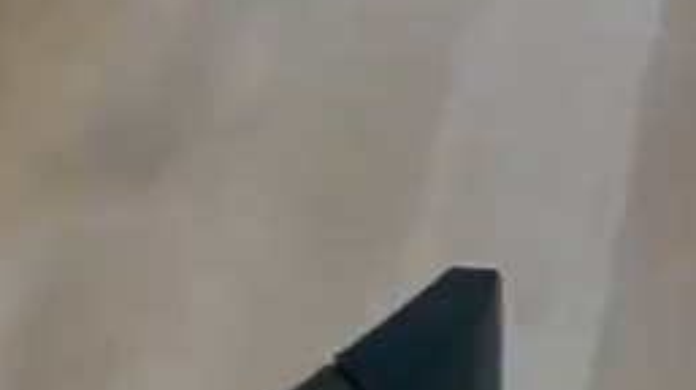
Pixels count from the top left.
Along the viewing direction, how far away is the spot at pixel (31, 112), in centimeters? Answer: 24.3 cm
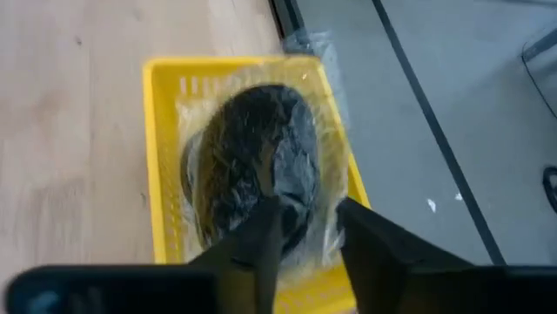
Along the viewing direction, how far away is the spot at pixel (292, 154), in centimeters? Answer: 12.7 cm
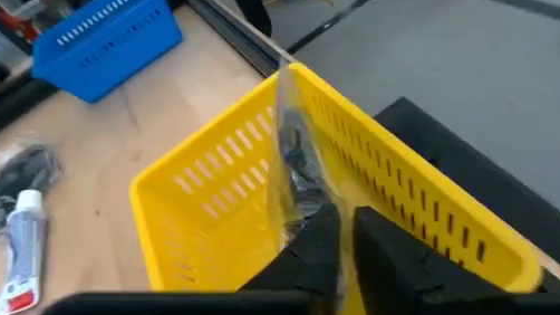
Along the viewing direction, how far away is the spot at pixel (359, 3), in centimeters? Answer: 182.4 cm
